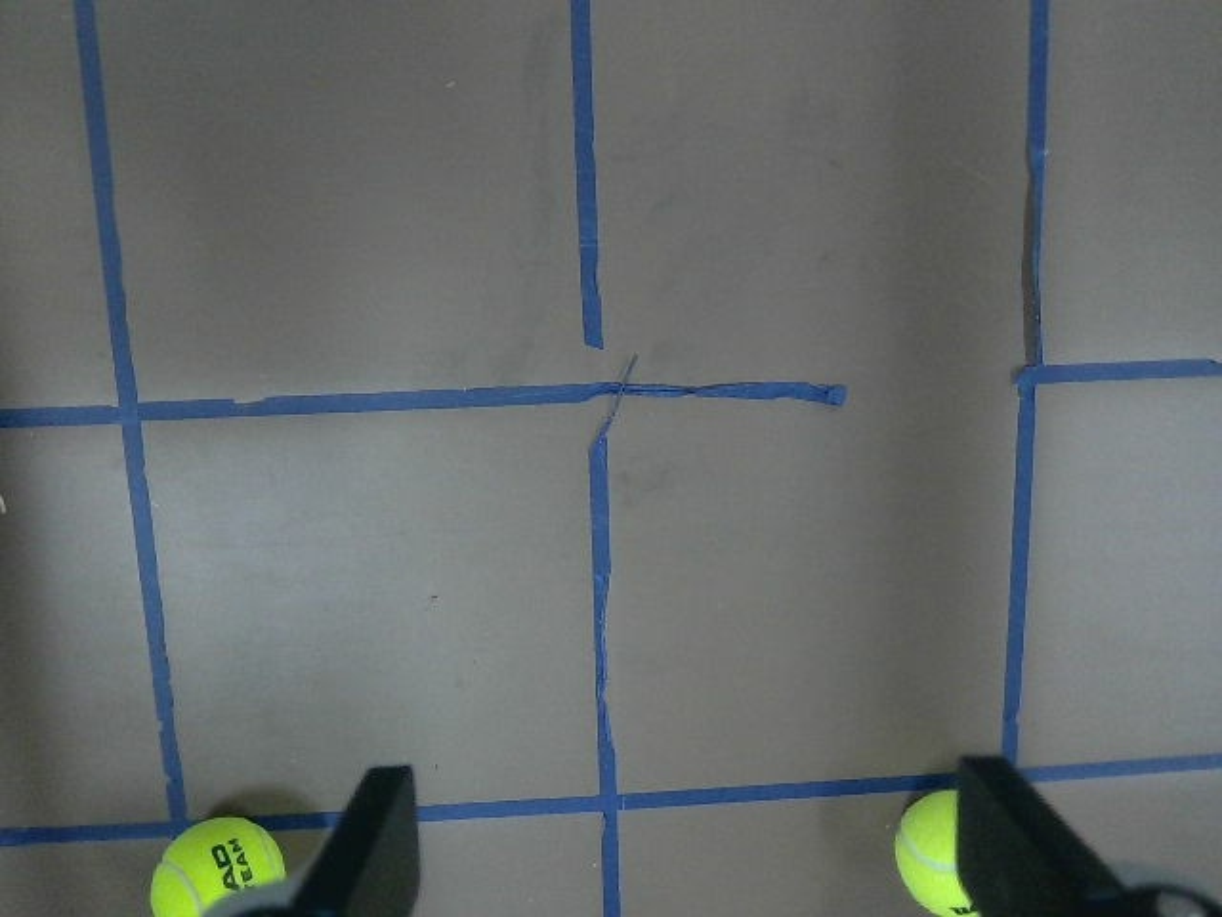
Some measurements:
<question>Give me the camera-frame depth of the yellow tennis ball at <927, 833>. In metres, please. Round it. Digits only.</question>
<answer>0.50</answer>
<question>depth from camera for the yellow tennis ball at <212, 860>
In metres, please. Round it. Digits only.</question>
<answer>0.46</answer>
